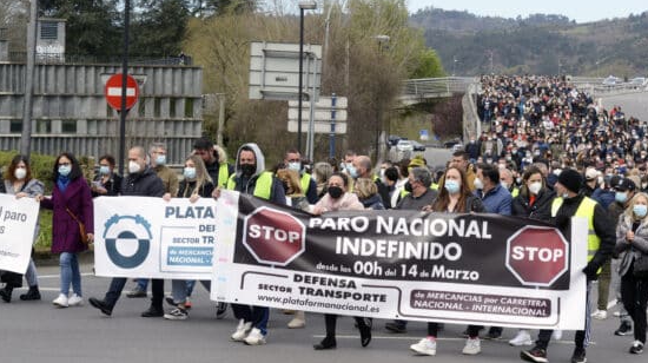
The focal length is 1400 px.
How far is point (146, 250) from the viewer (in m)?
15.8

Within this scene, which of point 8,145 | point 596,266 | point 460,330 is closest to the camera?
point 596,266

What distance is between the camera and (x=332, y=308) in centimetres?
1360

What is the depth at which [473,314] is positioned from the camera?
1336cm

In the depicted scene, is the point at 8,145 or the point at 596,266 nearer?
the point at 596,266

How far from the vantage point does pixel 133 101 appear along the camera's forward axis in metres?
32.3

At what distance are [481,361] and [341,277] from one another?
1.58 metres

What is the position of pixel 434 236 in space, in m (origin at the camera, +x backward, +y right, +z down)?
(-13.45, 1.06, 0.53)

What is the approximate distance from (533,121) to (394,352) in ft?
204

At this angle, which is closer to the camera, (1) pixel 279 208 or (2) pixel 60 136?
(1) pixel 279 208

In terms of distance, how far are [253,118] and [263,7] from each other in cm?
1945

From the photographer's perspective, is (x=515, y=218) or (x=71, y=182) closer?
(x=515, y=218)

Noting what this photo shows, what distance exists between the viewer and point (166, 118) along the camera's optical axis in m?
54.5

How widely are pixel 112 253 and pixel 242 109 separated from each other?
49.4 metres

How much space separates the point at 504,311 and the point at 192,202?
4.06 m

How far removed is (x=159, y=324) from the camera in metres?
15.1

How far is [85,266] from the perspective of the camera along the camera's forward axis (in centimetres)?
2286

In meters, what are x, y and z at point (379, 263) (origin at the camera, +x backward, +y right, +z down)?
(-13.57, 0.54, 0.79)

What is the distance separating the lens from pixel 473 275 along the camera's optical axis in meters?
13.4

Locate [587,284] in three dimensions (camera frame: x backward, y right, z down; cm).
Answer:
(-1329, 250, 98)

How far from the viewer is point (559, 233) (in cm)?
1323

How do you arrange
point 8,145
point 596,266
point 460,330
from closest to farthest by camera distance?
1. point 596,266
2. point 460,330
3. point 8,145

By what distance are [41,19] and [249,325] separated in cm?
4575
